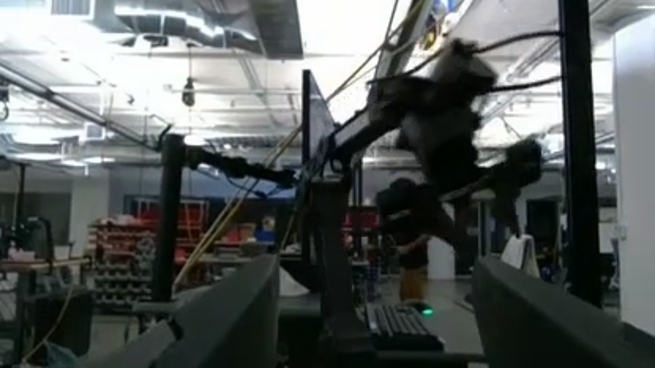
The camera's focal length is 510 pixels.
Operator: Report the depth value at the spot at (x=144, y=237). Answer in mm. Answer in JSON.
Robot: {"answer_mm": 4499}
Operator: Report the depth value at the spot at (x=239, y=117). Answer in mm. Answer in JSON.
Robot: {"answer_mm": 5363}
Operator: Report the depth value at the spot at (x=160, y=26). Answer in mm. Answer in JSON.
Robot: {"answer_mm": 3550}
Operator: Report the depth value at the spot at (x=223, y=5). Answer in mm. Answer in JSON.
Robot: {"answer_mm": 3793}
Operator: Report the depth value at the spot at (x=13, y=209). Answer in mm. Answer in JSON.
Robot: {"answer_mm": 4819}
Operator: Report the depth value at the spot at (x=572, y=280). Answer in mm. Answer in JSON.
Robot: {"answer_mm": 720}
